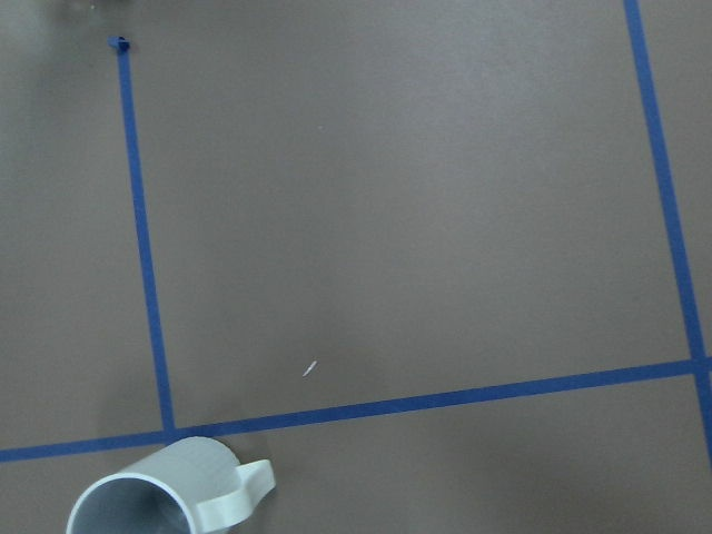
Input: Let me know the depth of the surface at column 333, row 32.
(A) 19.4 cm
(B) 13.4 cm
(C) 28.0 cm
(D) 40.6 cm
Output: D
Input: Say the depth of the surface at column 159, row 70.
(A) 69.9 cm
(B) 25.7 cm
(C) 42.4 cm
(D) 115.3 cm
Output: C
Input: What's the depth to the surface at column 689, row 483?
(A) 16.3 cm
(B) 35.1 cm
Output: B
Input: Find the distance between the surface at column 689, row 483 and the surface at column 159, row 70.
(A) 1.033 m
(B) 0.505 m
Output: B
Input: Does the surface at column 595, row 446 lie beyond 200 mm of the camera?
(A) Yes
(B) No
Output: A
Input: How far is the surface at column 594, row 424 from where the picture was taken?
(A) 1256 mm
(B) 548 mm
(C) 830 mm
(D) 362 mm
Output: D
